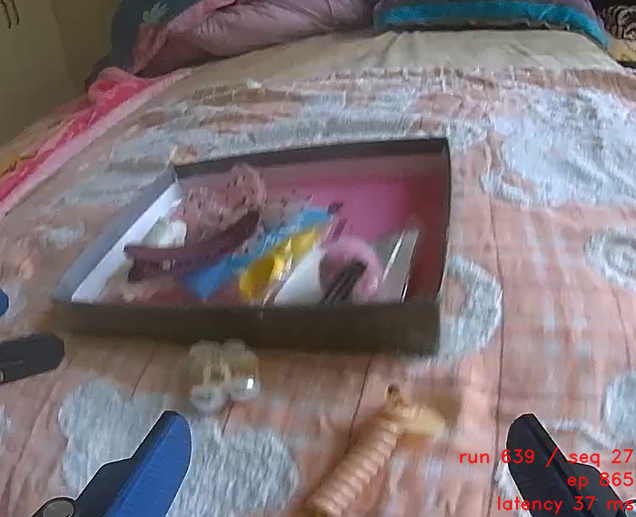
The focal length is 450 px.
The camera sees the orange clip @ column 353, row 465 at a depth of 20 centimetres.
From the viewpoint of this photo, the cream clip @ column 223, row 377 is 25 centimetres away.
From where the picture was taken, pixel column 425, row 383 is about 23 centimetres away.
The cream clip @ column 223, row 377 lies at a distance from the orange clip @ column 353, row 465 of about 9 centimetres.
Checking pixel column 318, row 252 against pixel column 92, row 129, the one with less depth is pixel column 318, row 252.
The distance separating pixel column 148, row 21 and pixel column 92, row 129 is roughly 59 centimetres.
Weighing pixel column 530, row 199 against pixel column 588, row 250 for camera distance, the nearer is pixel column 588, row 250.
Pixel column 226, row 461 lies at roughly 23 centimetres from the camera.
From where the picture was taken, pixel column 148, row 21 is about 126 centimetres away.
